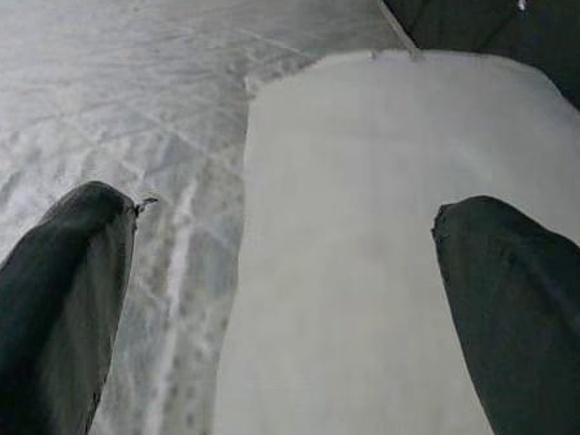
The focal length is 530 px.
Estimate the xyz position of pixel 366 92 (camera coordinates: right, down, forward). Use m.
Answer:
(0.069, -0.113, 0.481)

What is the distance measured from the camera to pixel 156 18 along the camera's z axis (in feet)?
3.471

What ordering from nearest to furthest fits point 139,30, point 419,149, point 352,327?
1. point 352,327
2. point 419,149
3. point 139,30

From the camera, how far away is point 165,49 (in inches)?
36.34

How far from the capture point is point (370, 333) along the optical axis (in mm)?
276

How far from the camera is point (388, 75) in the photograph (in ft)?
1.674

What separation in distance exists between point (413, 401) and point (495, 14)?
0.632 meters

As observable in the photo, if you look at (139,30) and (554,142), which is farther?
(139,30)

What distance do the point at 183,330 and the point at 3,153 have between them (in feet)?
1.159

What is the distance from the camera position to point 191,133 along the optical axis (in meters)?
0.701

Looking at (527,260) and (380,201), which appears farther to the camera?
(380,201)

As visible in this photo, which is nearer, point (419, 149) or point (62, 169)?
point (419, 149)

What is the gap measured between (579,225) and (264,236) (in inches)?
7.80

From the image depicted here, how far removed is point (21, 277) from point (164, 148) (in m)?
0.617

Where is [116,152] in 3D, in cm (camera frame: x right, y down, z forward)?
(-21.7, -8.1, 64.2)

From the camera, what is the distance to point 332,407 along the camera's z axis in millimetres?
257

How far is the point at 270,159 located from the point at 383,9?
0.869m

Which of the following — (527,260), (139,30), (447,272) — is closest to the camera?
(527,260)

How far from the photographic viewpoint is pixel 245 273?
0.388m

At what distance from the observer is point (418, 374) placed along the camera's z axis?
0.254 meters

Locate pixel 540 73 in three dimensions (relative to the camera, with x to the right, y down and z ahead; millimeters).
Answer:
(272, -158, 593)

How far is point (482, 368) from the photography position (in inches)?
3.57

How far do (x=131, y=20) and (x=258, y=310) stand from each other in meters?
0.893
